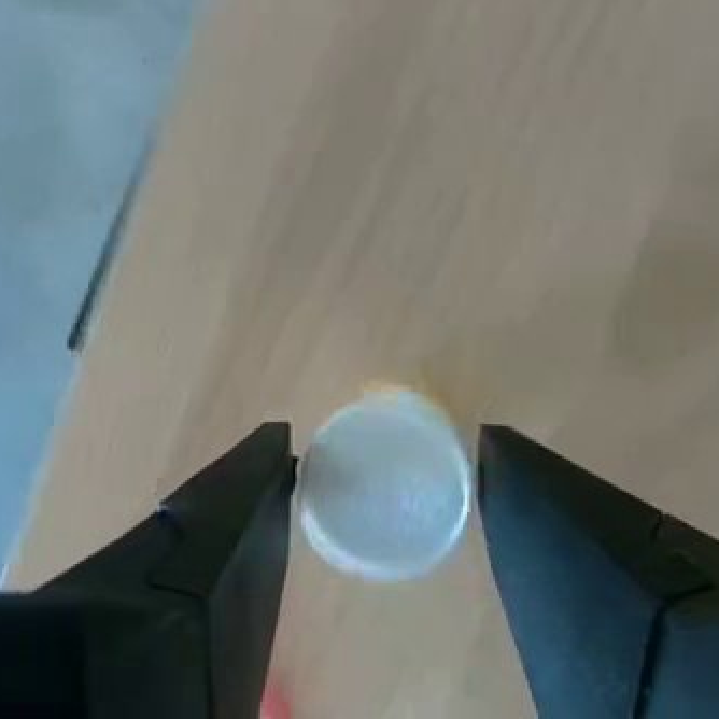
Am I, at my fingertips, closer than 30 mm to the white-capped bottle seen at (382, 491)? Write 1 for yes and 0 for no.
1
